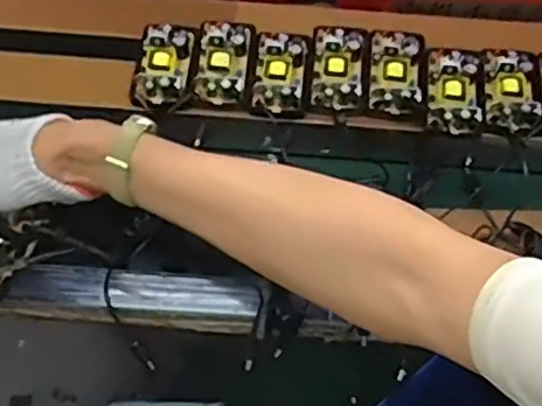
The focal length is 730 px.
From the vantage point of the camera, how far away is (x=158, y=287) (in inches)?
23.07

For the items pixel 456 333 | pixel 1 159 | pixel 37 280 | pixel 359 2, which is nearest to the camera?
pixel 456 333

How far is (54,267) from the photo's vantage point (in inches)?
23.08

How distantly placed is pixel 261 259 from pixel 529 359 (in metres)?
0.187

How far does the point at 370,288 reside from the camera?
0.432m

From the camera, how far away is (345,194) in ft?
1.452

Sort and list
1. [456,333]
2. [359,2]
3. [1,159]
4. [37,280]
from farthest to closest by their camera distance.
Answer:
[359,2], [37,280], [1,159], [456,333]

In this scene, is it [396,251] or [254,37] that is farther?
[254,37]

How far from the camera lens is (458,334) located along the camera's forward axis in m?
0.399

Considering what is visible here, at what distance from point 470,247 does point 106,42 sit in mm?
389

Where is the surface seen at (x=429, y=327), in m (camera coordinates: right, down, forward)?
(0.091, 0.071, 0.413)

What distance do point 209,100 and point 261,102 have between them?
4.2 centimetres

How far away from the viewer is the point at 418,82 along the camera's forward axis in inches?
23.27

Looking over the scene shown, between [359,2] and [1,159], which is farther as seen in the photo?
[359,2]

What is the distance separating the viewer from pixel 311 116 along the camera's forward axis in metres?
0.595

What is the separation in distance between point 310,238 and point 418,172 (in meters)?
0.217

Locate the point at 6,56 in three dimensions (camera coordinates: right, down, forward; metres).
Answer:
(-0.232, -0.129, 0.651)

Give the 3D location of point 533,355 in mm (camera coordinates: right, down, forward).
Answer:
(126, 73, 343)

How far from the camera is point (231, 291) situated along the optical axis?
587 mm

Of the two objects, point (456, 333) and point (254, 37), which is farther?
point (254, 37)

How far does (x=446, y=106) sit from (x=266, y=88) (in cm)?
14.7

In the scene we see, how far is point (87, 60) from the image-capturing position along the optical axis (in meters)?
0.645

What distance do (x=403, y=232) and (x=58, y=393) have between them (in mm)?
1000
